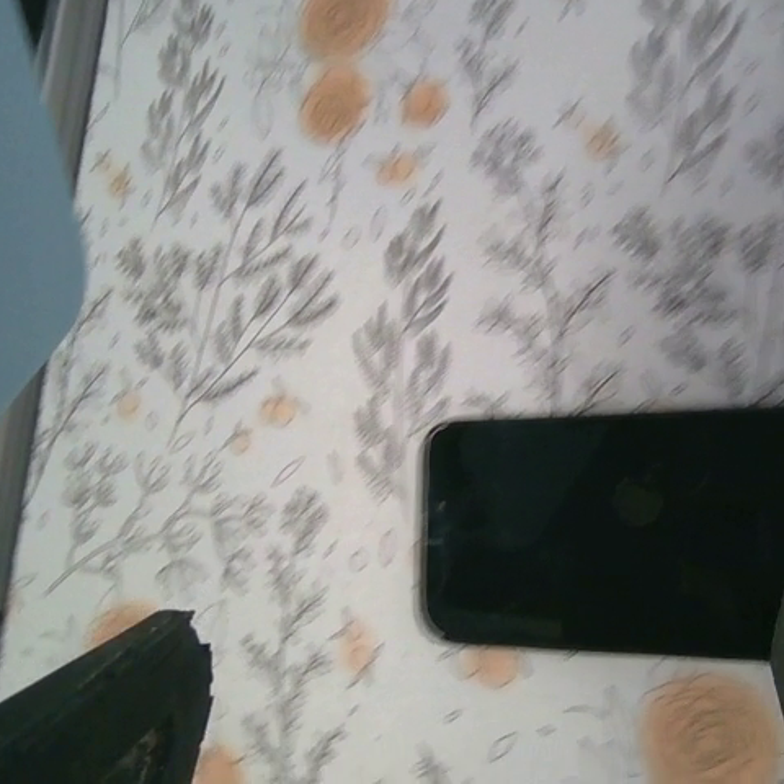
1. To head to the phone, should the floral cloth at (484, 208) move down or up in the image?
down
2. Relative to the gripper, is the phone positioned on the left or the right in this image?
right
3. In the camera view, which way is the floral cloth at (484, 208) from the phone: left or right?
left
